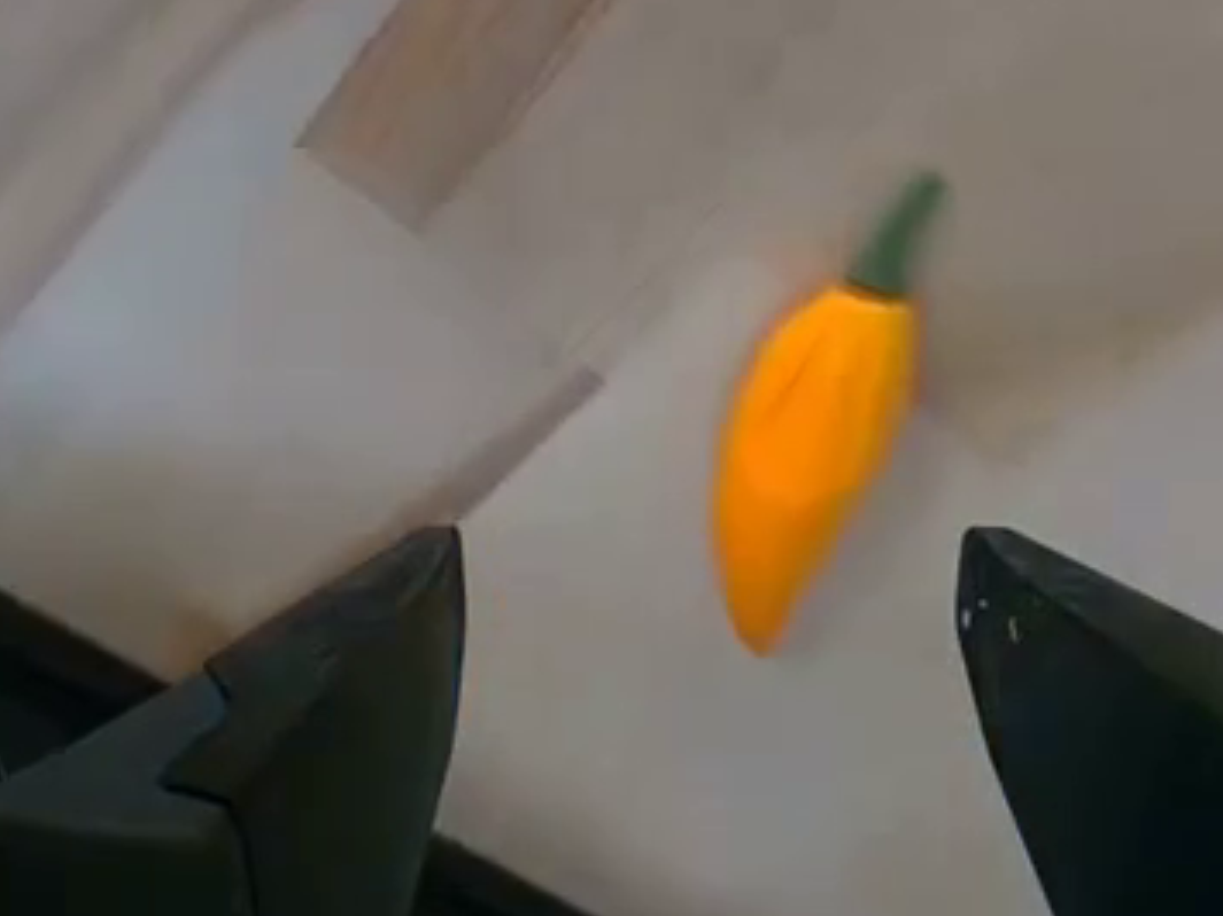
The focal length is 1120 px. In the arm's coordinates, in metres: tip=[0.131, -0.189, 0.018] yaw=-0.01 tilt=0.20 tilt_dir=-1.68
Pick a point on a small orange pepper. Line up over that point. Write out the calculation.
Small orange pepper: pixel (818, 445)
Spot straight below the gripper: (714, 430)
Gap right in the image ≈ 0.012 m
Gap up in the image ≈ 0.000 m
Image right, in the arm's axes = (cos(yaw), sin(yaw)) = (cos(-0.01), sin(-0.01)) = (1.000, -0.010)
Image up, in the arm's axes = (-sin(yaw), cos(yaw)) = (0.010, 1.000)
Move = gap right * image right + gap up * image up = 0.012 * (1.000, -0.010) + 0.000 * (0.010, 1.000) = (0.012, 0.000) m
Goal = tip + move = (0.131, -0.189) + (0.012, 0.000) = (0.143, -0.189) m
Length of the move = sqrt(0.012^2 + 0.000^2) = 0.012 m
Lined up already (within 0.02 m)? 0.012 < 0.02, so yes
